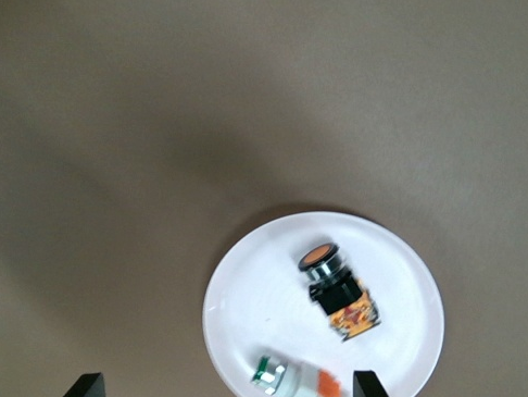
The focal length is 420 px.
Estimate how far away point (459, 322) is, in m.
0.314
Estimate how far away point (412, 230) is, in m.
0.306
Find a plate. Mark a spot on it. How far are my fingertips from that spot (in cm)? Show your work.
Where the fingertips would meet: pixel (229, 379), depth ≈ 16.4 cm
Plate: pixel (260, 311), depth ≈ 32.3 cm
Forward = object depth − fingertip depth = 32.3 − 16.4 = 15.9 cm
Right of the fingertips ≈ 1.3 cm
Down from the fingertips ≈ 0.6 cm
Total distance = √(forward² + right² + down²) = √(15.9² + 1.3² + 0.6²) = 16.0 cm
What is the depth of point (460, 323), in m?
0.314
